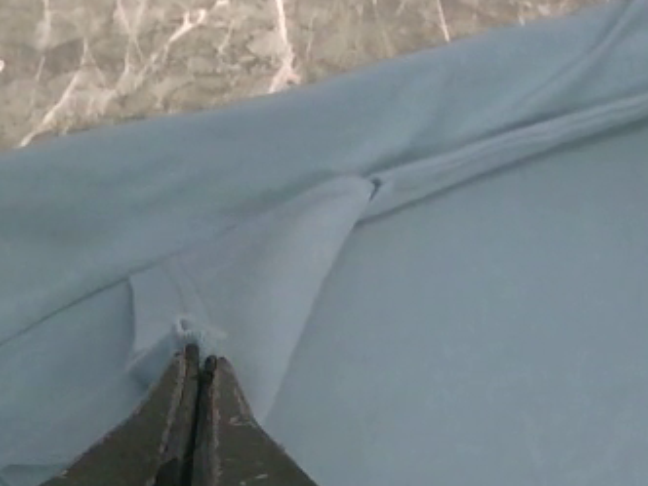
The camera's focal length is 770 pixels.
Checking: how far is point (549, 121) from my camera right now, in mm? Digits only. 486
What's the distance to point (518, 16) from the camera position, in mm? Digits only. 494
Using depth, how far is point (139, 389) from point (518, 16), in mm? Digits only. 332
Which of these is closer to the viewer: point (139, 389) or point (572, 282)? point (139, 389)
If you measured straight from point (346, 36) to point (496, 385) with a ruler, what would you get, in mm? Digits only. 206
